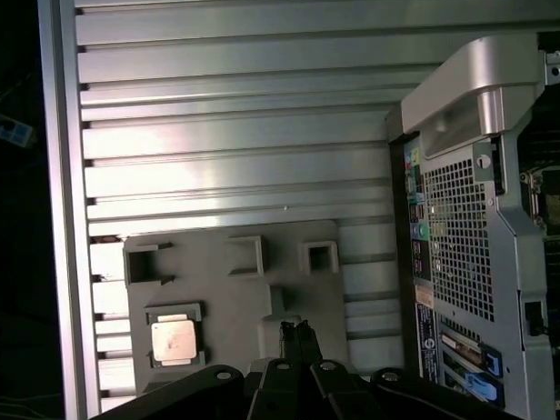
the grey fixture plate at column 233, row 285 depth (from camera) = 0.364 meters
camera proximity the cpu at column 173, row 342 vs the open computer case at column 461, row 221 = the open computer case
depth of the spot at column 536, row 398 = 0.206 meters
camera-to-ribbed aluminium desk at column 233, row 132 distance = 0.376 meters
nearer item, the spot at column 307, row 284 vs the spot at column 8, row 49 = the spot at column 307, row 284
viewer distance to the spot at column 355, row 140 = 0.379 meters
